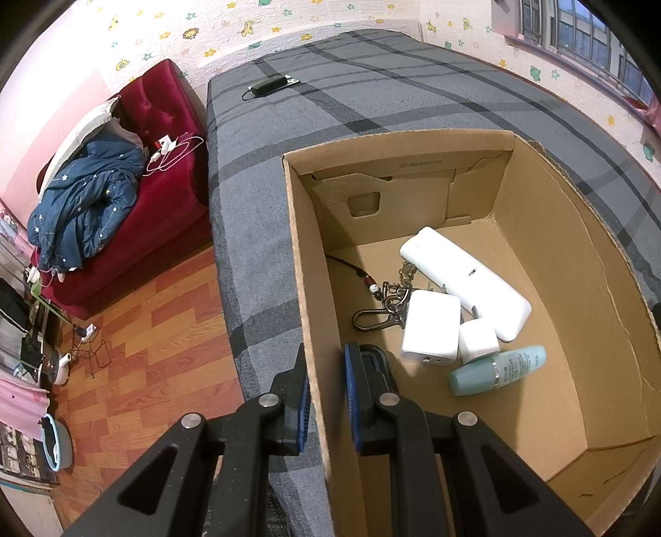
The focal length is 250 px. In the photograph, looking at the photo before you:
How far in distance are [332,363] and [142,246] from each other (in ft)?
3.790

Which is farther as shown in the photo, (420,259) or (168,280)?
(168,280)

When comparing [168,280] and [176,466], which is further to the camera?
[168,280]

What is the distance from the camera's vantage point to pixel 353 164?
18.2 centimetres

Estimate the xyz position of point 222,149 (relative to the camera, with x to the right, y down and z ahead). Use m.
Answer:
(-0.218, -0.286, 0.450)

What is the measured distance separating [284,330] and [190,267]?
1064 millimetres

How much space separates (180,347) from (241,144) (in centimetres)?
82.7

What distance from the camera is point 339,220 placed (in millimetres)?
228

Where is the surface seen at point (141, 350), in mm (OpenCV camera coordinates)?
(-858, 301, 928)

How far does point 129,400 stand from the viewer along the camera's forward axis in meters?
0.810

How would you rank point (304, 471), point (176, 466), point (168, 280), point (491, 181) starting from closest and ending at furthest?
point (176, 466), point (304, 471), point (491, 181), point (168, 280)

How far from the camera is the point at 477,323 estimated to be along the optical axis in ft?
0.551

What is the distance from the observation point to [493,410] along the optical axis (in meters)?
0.153

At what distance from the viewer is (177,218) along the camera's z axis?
899mm

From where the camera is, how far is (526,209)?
183mm

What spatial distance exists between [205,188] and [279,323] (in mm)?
953

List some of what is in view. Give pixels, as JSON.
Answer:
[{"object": "cardboard box", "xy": [308, 264]}]

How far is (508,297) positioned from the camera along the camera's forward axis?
0.580 feet
